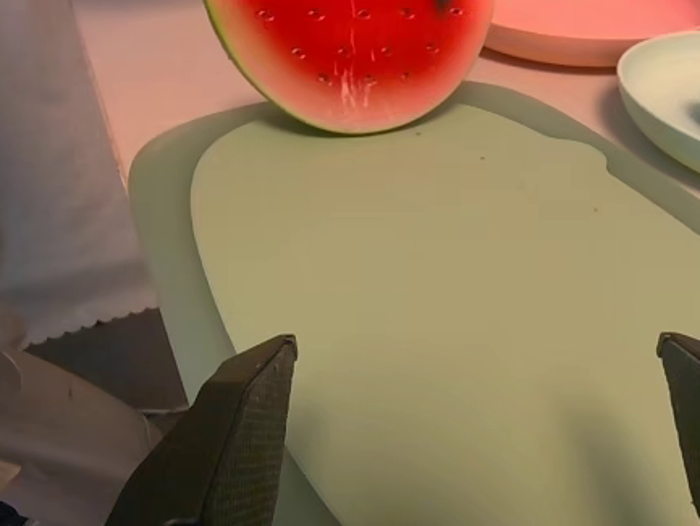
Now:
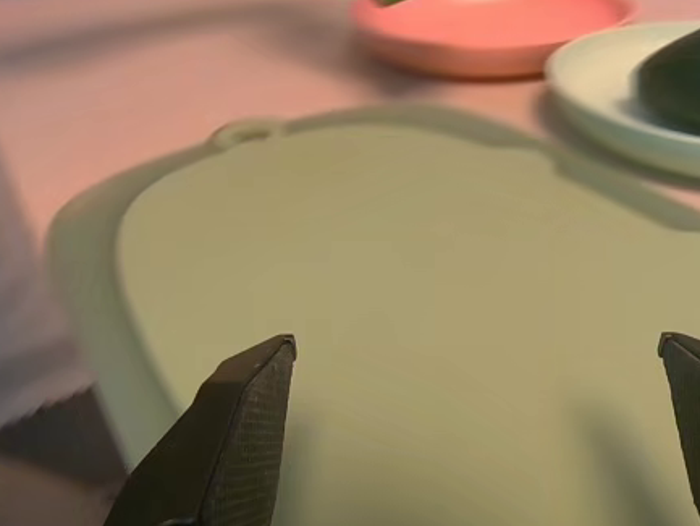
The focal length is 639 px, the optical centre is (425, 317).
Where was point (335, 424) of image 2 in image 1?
[365, 377]
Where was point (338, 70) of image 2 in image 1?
hidden
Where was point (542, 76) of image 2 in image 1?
[614, 71]
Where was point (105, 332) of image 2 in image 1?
[173, 266]
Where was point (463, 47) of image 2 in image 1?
[539, 34]
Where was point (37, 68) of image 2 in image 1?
[134, 6]
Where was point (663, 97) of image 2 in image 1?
out of view
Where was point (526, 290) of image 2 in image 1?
[558, 280]
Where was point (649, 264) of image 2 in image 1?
[680, 272]
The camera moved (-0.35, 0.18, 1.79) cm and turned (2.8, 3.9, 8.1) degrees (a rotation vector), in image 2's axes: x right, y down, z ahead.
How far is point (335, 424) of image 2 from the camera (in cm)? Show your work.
In image 1: (365, 377)
Lens distortion: small
With the camera's turn undone = (365, 377) rotated by (-2.8, -3.9, -8.1) degrees = (332, 420)
Disparity in y = 420 - 424 = -4 px, too small to triangulate
Depth by eye ≈ 17.7 cm
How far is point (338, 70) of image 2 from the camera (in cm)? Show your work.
In image 1: hidden, so can't triangulate
Depth by eye ≈ 41.9 cm
